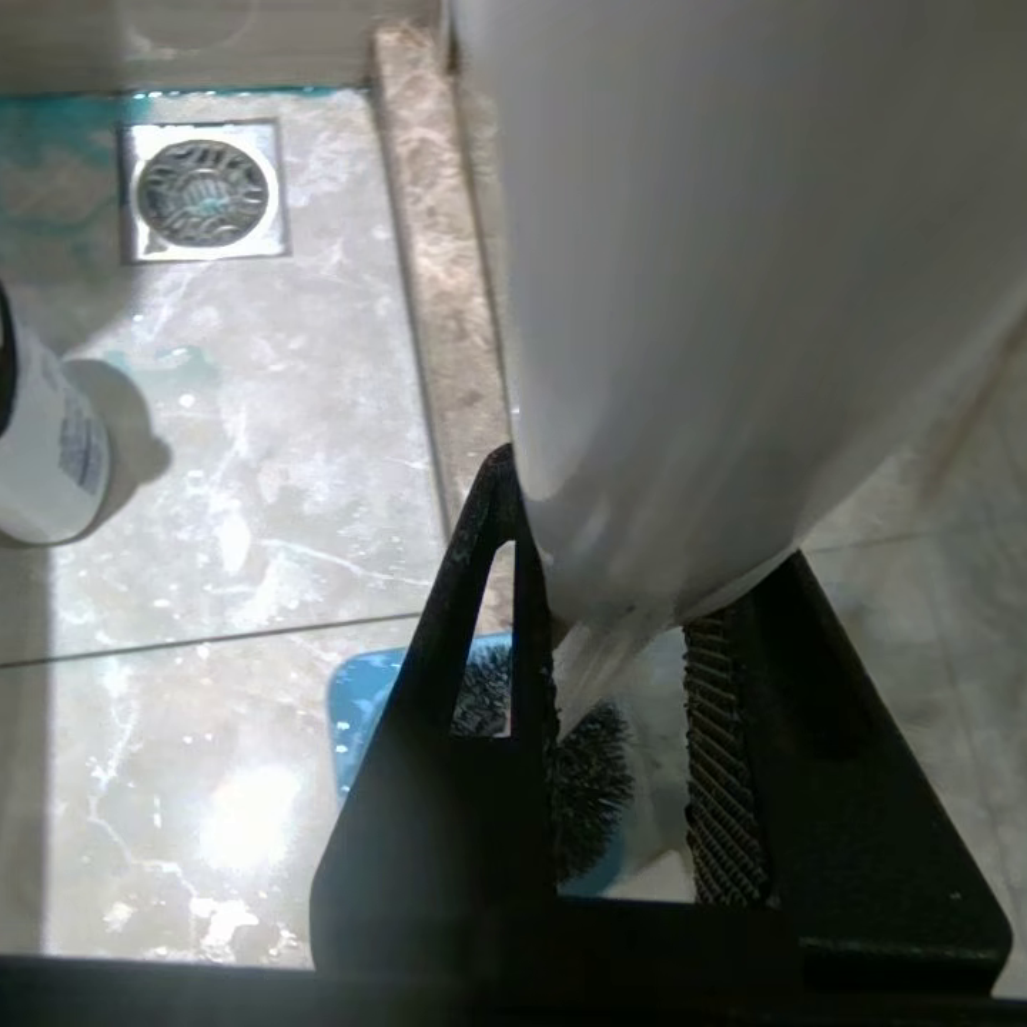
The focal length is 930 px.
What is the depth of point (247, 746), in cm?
48.9
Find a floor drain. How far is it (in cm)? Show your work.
Pixel: (206, 208)
Edge pixels: (126, 194), (279, 187)
Size in pixels = √((279 - 126)² + (194 - 187)²) = 153 px
Physical size ≈ 9.3 cm
Distance from the camera = focal length · physical size / size in pixels = 930 · 9.3 / 153 = 56.5 cm
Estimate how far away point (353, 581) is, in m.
0.522
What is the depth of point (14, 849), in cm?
45.9
